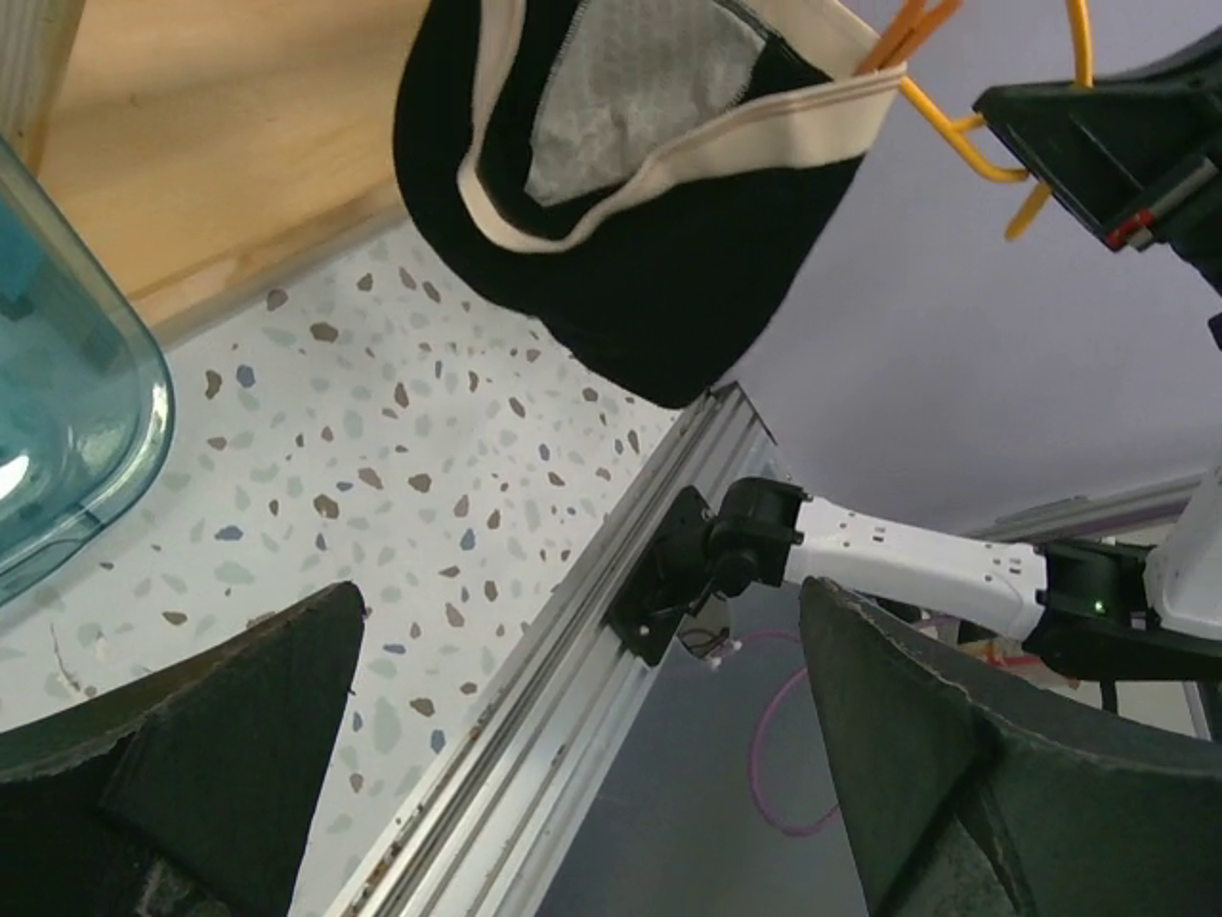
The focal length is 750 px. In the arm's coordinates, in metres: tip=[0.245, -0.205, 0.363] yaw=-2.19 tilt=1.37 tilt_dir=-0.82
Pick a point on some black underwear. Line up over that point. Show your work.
Black underwear: at (650, 249)
Spot straight below the gripper: (120, 727)
Error right in the image ≈ 0.135 m
Error up in the image ≈ 0.236 m
Image right, in the arm's axes = (cos(yaw), sin(yaw)) = (cos(-2.19), sin(-2.19)) = (-0.580, -0.814)
Image up, in the arm's axes = (-sin(yaw), cos(yaw)) = (0.814, -0.580)
Move = error right · image right + error up · image up = 0.135 · (-0.580, -0.814) + 0.236 · (0.814, -0.580) = (0.114, -0.247) m
Goal = tip + move = (0.245, -0.205) + (0.114, -0.247) = (0.359, -0.452) m
Length of the move = √(0.114² + (-0.247)²) = 0.272 m
Lined up before moving (within 0.02 m)? 0.272 ≥ 0.02, so no
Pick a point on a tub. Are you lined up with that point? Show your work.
Tub: at (58, 421)
Spot straight below the gripper: (120, 727)
Error right in the image ≈ -0.068 m
Error up in the image ≈ 0.152 m
Image right, in the arm's axes = (cos(yaw), sin(yaw)) = (cos(-2.19), sin(-2.19)) = (-0.580, -0.814)
Image up, in the arm's axes = (-sin(yaw), cos(yaw)) = (0.814, -0.580)
Move = error right · image right + error up · image up = -0.068 · (-0.580, -0.814) + 0.152 · (0.814, -0.580) = (0.163, -0.033) m
Goal = tip + move = (0.245, -0.205) + (0.163, -0.033) = (0.408, -0.238) m
Length of the move = √(0.163² + (-0.033)²) = 0.166 m
Lined up (within 0.02 m)? 0.166 ≥ 0.02, so no
